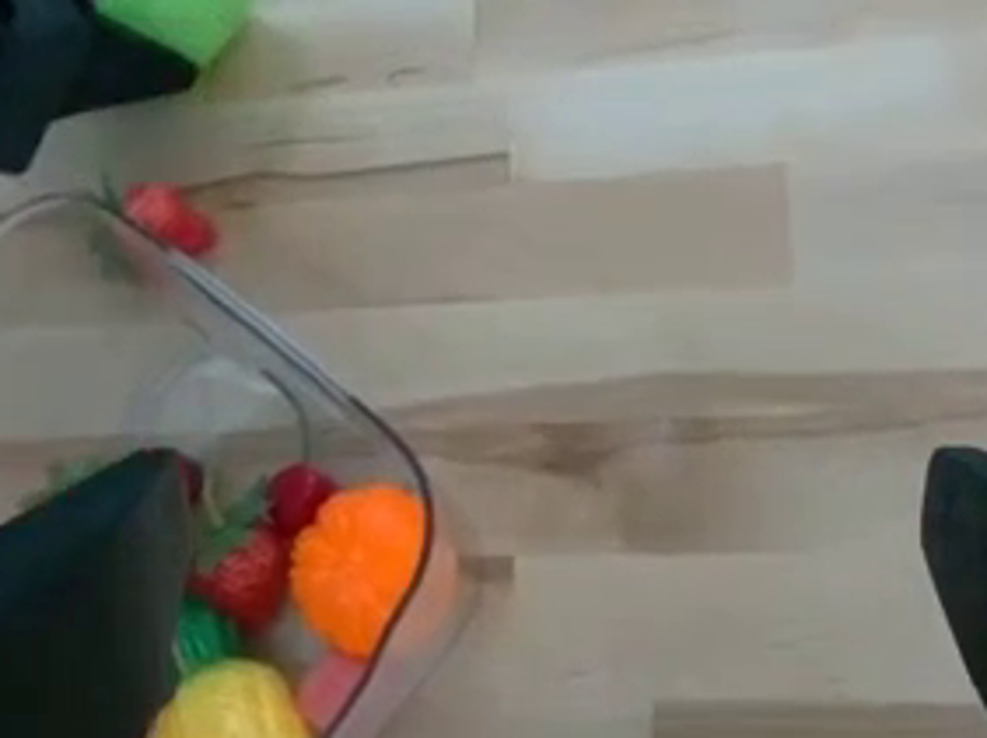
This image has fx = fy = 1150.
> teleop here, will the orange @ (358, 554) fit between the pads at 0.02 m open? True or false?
False.
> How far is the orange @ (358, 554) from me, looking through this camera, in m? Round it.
0.35 m.
